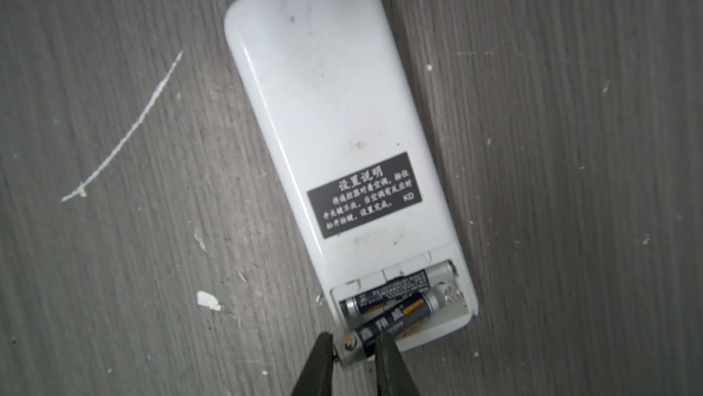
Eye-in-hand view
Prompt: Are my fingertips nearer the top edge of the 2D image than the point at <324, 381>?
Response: Yes

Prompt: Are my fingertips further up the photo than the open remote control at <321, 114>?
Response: No

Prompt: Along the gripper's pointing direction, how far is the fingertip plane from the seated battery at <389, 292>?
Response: 11 millimeters

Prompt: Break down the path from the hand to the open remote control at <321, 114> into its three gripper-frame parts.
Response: Left by 11 millimeters; up by 68 millimeters; forward by 32 millimeters

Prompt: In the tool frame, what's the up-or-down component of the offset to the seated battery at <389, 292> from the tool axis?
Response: Up by 13 millimeters

